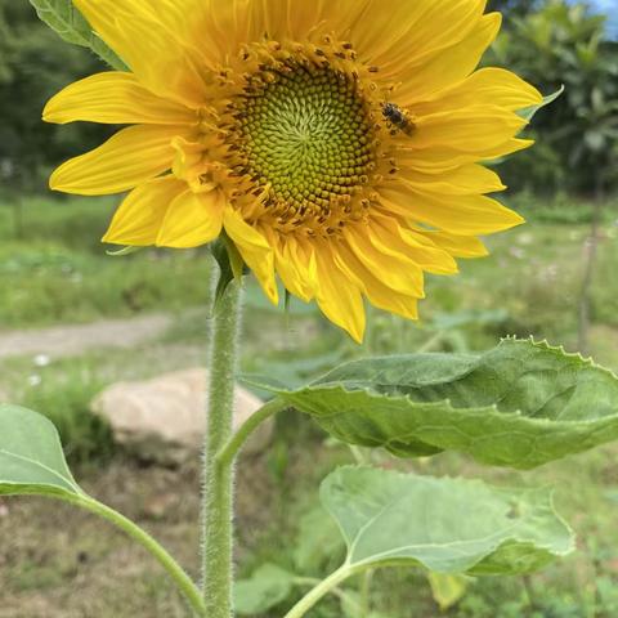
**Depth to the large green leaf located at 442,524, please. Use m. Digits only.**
0.530

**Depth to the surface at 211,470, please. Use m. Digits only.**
0.452

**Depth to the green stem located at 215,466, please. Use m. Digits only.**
0.448

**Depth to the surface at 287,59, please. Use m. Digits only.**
0.424

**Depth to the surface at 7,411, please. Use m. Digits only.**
0.467

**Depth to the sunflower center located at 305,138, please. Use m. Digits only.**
0.428

